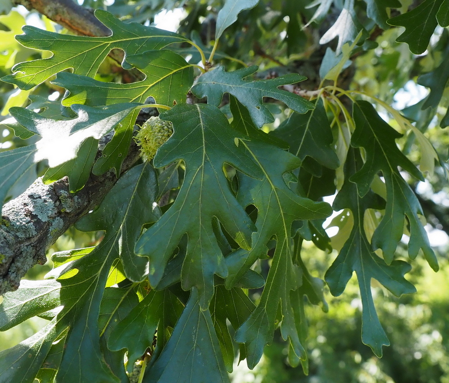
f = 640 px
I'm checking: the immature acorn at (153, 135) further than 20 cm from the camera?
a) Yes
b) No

a

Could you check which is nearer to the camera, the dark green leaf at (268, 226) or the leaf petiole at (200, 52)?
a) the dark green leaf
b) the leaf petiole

a

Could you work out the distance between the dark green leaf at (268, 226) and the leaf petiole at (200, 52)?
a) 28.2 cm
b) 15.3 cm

b

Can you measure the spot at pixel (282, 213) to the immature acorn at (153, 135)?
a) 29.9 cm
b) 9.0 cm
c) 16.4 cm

b

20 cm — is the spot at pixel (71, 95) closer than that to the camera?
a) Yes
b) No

b

